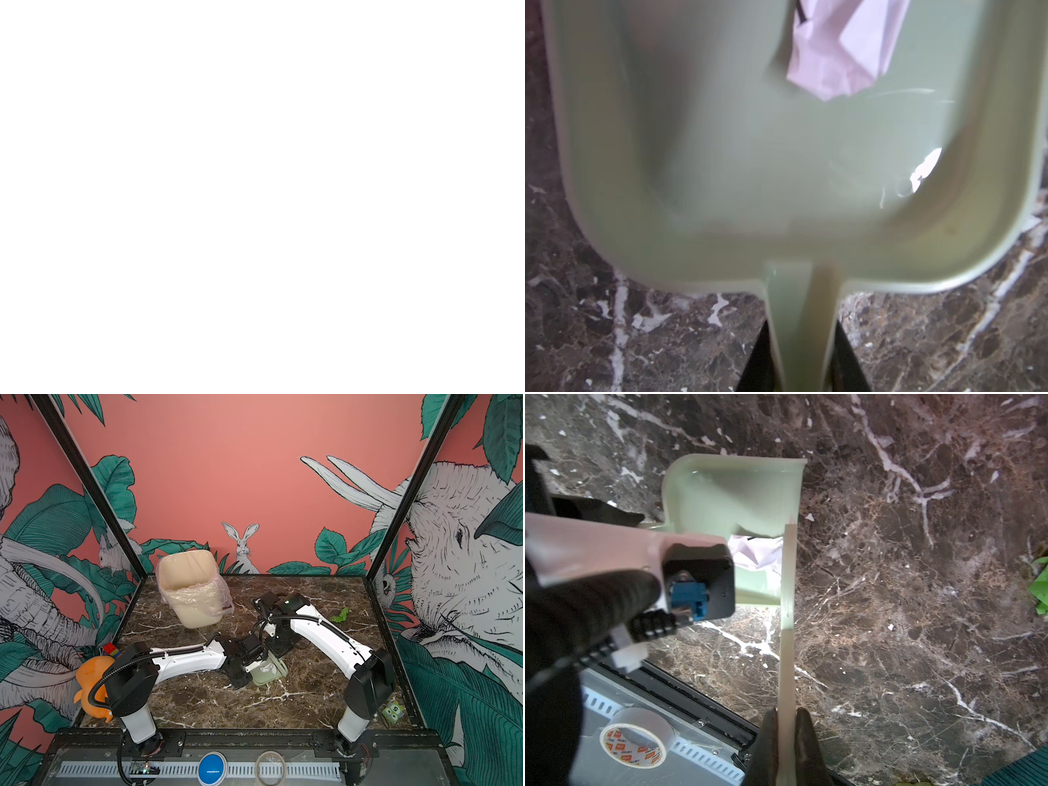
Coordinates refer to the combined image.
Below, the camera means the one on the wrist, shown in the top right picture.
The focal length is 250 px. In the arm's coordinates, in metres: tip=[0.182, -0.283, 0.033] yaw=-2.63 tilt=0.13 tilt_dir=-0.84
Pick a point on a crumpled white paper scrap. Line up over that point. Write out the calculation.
Crumpled white paper scrap: at (851, 30)
Going straight down, the gripper lands at: (801, 285)
Error right in the picture ~ 0.014 m
Error up in the picture ~ 0.094 m
Picture right, in the arm's axes = (cos(yaw), sin(yaw)) = (cos(-2.63), sin(-2.63)) = (-0.872, -0.490)
Picture up, in the arm's axes = (-sin(yaw), cos(yaw)) = (0.490, -0.872)
Move = error right * picture right + error up * picture up = 0.014 * (-0.872, -0.490) + 0.094 * (0.490, -0.872) = (0.034, -0.089) m
Target = tip + move = (0.182, -0.283) + (0.034, -0.089) = (0.216, -0.372) m
Distance to move = sqrt(0.034**2 + (-0.089)**2) = 0.095 m
Already lined up (within 0.02 m)? 0.095 >= 0.02, so no
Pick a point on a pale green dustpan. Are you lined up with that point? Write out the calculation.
Pale green dustpan: at (722, 144)
Going straight down, the gripper lands at: (801, 285)
Error right in the picture ~ -0.027 m
Error up in the picture ~ 0.064 m
Picture right, in the arm's axes = (cos(yaw), sin(yaw)) = (cos(-2.63), sin(-2.63)) = (-0.872, -0.490)
Picture up, in the arm's axes = (-sin(yaw), cos(yaw)) = (0.490, -0.872)
Move = error right * picture right + error up * picture up = -0.027 * (-0.872, -0.490) + 0.064 * (0.490, -0.872) = (0.055, -0.043) m
Target = tip + move = (0.182, -0.283) + (0.055, -0.043) = (0.237, -0.326) m
Distance to move = sqrt(0.055**2 + (-0.043)**2) = 0.070 m
Lined up (within 0.02 m)? 0.070 >= 0.02, so no
